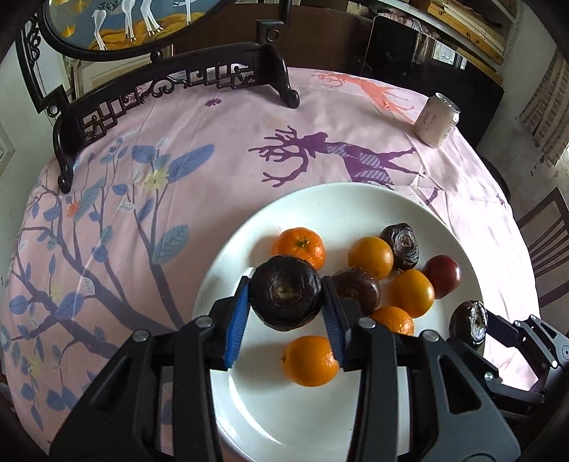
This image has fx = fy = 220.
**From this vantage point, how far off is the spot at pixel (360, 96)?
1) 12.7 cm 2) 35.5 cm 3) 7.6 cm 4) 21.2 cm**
2)

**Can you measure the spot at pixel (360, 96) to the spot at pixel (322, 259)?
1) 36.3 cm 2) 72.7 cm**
1)

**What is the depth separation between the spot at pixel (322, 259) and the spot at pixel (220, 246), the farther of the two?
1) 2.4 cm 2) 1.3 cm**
1)

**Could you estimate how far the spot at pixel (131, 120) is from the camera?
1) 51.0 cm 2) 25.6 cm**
2)

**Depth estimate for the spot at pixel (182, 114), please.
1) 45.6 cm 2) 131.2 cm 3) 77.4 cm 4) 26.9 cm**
4)

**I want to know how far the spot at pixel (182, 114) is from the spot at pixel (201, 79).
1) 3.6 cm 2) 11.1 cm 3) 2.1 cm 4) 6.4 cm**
4)

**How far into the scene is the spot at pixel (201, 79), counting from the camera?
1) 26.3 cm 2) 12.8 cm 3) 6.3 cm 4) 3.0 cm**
1)

